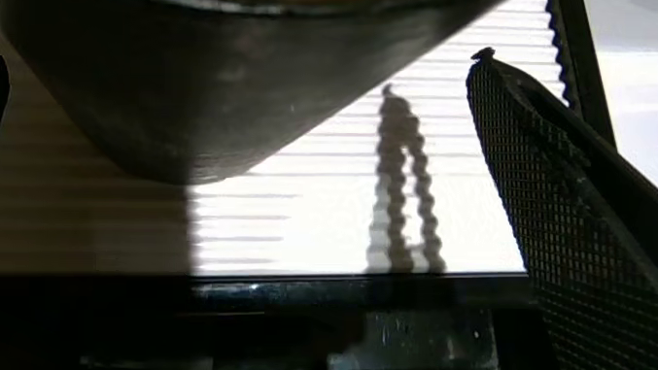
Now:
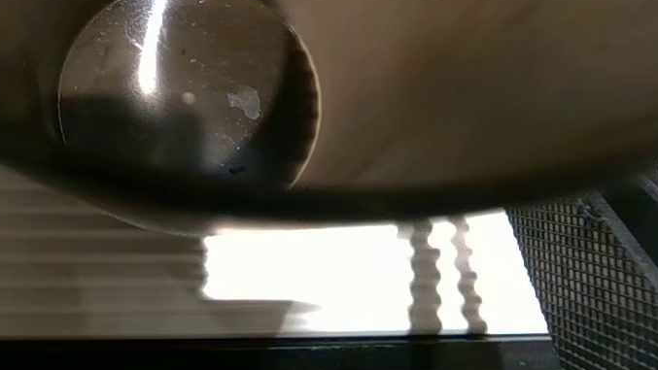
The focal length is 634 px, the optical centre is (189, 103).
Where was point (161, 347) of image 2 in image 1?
[162, 281]
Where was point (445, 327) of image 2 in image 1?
[415, 266]
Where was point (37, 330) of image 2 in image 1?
[51, 266]
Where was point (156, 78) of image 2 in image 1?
hidden
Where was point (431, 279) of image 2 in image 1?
[396, 223]
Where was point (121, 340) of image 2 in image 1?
[126, 275]
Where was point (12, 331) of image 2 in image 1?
[29, 267]
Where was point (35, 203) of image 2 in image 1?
[49, 156]
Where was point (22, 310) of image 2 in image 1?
[38, 248]
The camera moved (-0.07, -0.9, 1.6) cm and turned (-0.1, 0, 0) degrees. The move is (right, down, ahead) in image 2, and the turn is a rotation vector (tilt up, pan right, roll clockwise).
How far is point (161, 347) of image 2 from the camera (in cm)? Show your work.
In image 1: (162, 281)
Lens distortion: small
Corrected for the turn = (162, 281) rotated by (0.1, 0, 0) degrees = (162, 280)
Shift in y = 280 - 347 = -67 px
Pixels from centre = 280 - 103 = 177 px
Depth = (focal length * move down - pixels from centre * move ahead) / shift = (634 * (-0.9) - 177 * 1.6) / (-67) = (-570.6 - 283.2) / (-67) = -853.8 / (-67) = 12.7 cm
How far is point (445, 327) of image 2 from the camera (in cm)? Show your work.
In image 1: (415, 266)
Lens distortion: small
Corrected for the turn = (415, 266) rotated by (0.1, 0, 0) degrees = (415, 265)
Shift in y = 265 - 327 = -62 px
Pixels from centre = 265 - 103 = 162 px
Depth = (focal length * move down - pixels from centre * move ahead) / shift = (634 * (-0.9) - 162 * 1.6) / (-62) = (-570.6 - 259.2) / (-62) = -829.8 / (-62) = 13.4 cm
